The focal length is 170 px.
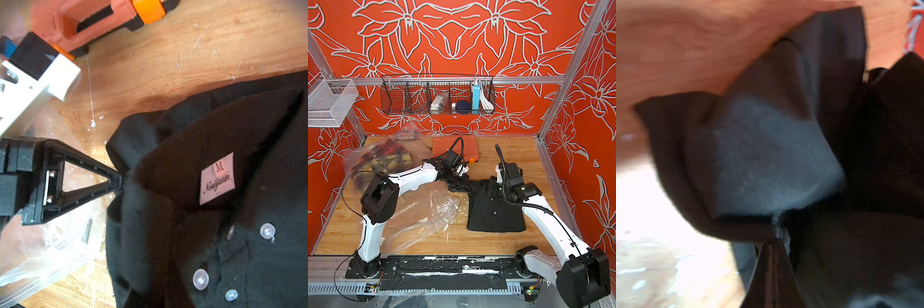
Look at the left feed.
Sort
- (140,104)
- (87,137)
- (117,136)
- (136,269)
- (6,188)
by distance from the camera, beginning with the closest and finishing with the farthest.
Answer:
1. (136,269)
2. (6,188)
3. (117,136)
4. (140,104)
5. (87,137)

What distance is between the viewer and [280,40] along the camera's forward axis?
19.3 centimetres

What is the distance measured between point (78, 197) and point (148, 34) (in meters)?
0.247

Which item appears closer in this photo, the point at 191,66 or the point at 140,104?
the point at 191,66

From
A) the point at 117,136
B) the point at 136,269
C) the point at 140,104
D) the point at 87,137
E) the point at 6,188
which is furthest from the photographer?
the point at 87,137

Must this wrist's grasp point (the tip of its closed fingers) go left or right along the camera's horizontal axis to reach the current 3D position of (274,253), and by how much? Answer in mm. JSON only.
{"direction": "right", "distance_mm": 103}

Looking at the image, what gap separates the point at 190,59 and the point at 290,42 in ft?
0.377

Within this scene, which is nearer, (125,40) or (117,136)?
(117,136)

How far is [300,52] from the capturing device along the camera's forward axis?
184 mm

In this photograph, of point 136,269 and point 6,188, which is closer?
point 136,269

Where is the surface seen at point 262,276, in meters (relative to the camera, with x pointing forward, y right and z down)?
(0.152, 0.096, 0.101)

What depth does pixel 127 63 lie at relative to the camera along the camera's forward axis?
287 millimetres

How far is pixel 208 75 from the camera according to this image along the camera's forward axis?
22.8 centimetres

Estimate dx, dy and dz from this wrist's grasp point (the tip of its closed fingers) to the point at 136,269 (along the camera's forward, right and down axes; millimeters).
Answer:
(-31, -9, -9)

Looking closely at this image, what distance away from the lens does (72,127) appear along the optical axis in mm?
339

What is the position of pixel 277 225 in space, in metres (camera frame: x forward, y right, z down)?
(0.144, 0.104, 0.056)

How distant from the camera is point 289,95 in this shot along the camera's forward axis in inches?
5.90

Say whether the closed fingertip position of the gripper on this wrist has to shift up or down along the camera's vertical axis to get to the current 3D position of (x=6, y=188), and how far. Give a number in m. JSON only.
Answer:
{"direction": "up", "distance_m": 0.025}

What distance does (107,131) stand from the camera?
11.80 inches

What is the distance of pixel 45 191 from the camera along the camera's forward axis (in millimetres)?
157

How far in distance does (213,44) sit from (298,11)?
9.3 centimetres

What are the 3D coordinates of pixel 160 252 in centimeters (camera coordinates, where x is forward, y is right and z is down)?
(6.7, 0.2, 3.5)

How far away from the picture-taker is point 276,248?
0.151m

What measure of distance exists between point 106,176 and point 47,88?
0.315 feet

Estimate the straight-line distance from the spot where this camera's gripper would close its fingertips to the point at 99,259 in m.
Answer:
0.251

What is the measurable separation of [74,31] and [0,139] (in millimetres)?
239

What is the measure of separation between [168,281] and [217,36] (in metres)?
0.260
